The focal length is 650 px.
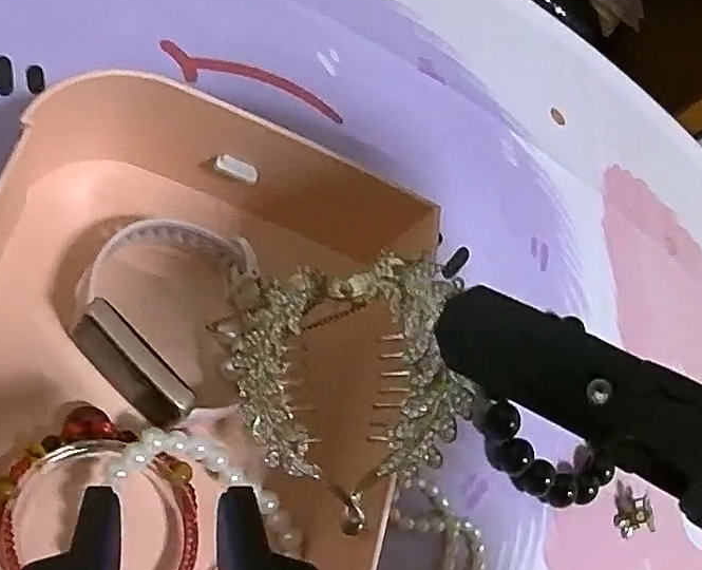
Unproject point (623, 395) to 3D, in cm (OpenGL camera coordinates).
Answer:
(5.0, -1.8, -10.9)

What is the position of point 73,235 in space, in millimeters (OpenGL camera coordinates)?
(-89, 17, -197)

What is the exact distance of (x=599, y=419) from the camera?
0.11 meters

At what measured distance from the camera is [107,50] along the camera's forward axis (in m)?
0.24

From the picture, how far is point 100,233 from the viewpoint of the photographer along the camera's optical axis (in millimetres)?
202

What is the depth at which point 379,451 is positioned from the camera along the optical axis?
180 mm

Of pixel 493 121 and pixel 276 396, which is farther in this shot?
pixel 493 121

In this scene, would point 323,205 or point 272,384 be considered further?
point 323,205

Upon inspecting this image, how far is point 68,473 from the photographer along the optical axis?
0.17m

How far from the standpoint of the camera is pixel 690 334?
0.38m

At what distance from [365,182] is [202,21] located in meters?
0.12

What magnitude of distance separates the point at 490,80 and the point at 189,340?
246 millimetres

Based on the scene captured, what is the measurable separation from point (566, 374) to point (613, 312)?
9.56 inches

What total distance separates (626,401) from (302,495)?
121 mm

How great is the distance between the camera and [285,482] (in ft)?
0.66

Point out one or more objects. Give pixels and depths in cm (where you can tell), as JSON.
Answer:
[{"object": "pearl bracelet", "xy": [193, 464]}, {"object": "black bead bracelet", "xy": [542, 464]}, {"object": "white-strapped watch", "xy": [139, 359], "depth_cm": 17.2}, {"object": "gold tiara comb", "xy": [330, 369], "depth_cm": 21.1}]

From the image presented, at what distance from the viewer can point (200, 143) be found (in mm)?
204

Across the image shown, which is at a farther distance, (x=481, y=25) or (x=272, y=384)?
(x=481, y=25)
